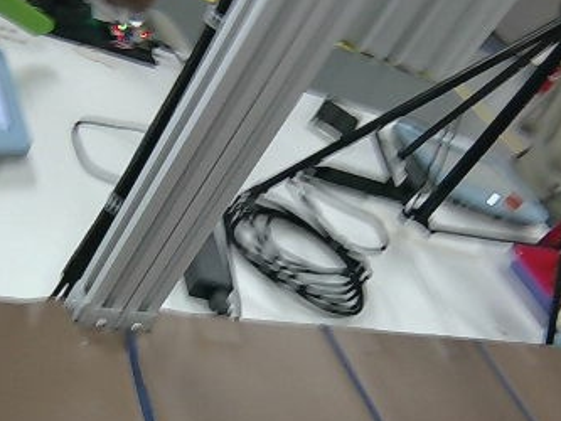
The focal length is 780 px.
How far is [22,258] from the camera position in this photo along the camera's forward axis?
2.402 ft

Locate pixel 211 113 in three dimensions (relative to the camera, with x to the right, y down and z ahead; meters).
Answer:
(-0.043, -0.060, 0.490)

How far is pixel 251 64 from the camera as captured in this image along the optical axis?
47.8 centimetres

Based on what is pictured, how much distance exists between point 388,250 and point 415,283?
0.067 metres

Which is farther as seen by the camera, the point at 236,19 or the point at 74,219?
the point at 74,219

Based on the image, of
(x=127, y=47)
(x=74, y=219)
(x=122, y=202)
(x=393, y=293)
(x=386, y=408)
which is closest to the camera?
(x=122, y=202)

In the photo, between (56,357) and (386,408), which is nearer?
(56,357)

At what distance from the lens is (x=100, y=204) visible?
86.7 cm

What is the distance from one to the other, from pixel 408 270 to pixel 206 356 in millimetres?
556

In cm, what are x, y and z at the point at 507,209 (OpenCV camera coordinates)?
(41.8, 0.0, 147.3)

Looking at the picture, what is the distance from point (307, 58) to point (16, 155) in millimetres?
440

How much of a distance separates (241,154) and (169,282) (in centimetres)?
12.9

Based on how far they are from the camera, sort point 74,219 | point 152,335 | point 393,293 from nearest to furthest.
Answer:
point 152,335 → point 74,219 → point 393,293

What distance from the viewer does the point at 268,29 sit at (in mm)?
465

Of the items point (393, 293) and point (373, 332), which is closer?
point (373, 332)

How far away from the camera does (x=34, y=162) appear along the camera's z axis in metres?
0.858

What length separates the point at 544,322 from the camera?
1238 mm

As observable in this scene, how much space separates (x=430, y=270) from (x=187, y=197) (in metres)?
0.723

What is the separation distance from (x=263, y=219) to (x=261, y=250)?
74mm

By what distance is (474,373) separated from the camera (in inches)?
34.31

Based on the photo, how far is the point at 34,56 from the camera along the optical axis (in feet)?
3.414

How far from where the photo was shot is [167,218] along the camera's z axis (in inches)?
21.24

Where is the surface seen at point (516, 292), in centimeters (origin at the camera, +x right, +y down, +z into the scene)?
(38.4, 13.4, 129.8)
